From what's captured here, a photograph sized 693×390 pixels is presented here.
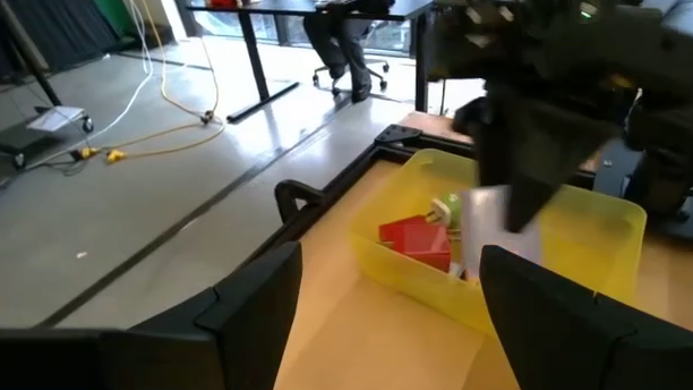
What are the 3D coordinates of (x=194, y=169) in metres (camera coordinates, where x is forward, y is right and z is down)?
(2.261, -0.932, -0.156)

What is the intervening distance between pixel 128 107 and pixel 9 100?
1.02 m

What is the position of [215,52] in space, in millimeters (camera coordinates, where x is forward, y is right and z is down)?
(4032, -1433, -1558)

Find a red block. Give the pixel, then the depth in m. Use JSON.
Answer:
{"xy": [419, 239], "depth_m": 0.370}

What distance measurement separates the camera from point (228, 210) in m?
1.91

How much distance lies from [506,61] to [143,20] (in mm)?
5188

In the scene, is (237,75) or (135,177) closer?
(135,177)

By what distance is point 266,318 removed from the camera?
0.258 feet

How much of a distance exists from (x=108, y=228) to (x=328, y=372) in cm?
196.7

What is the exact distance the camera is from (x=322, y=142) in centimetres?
238.6

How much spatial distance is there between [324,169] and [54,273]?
53.88 inches

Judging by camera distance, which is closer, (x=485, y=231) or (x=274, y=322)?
(x=274, y=322)

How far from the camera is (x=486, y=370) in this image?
0.32 m

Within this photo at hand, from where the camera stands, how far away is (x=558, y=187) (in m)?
0.21

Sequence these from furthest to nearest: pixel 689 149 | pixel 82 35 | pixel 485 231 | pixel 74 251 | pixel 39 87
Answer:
pixel 82 35, pixel 39 87, pixel 74 251, pixel 689 149, pixel 485 231

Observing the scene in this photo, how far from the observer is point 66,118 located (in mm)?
2637

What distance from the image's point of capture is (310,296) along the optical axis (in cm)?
39.7

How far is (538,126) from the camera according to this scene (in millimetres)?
201
